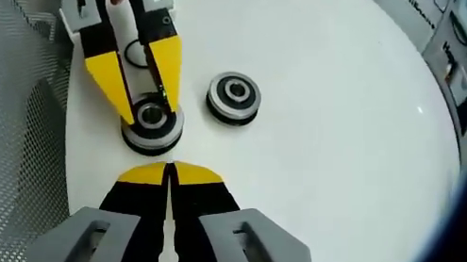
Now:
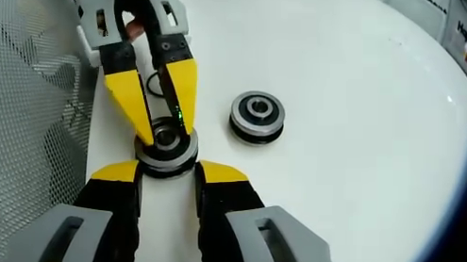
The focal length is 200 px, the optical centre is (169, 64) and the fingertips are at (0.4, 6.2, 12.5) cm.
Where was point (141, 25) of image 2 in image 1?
out of view
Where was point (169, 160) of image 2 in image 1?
[155, 139]
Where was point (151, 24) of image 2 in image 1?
out of view
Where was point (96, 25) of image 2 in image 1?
[76, 5]
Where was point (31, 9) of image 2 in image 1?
out of view
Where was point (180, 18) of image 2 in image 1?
out of view
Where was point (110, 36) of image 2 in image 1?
[90, 16]
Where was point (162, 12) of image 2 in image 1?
out of view
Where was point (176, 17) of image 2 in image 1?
out of view
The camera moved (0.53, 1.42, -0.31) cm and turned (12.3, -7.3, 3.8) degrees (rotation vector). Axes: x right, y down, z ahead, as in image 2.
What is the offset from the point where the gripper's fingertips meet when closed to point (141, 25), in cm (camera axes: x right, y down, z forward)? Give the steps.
Same point in image 1: out of view, so can't triangulate
Estimated depth ≈ 17.8 cm
Right of the camera = (x - centre x) × depth / focal length = (141 - 169) × 17.8 / 200 = -2.5 cm
Down from the camera = (y - centre y) × depth / focal length = (25 - 64) × 17.8 / 200 = -3.5 cm
From the fingertips = (right, down, depth) - fingertips = (-2.5, -3.5, 17.8) - (0.4, 6.2, 12.5) = (-2.9, -9.7, 5.3) cm
Between the fingers? no
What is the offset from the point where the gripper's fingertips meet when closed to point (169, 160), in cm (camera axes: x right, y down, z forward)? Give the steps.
Same point in image 1: (155, 139)
Lens distortion: too large to triangulate
Estimated depth ≈ 10.9 cm
Right of the camera ≈ 0.0 cm
Down from the camera ≈ 5.8 cm
From the fingertips = (right, down, depth) - fingertips = (0.0, 5.8, 10.9) - (0.4, 6.2, 12.5) = (-0.4, -0.4, -1.6) cm
Between the fingers? yes
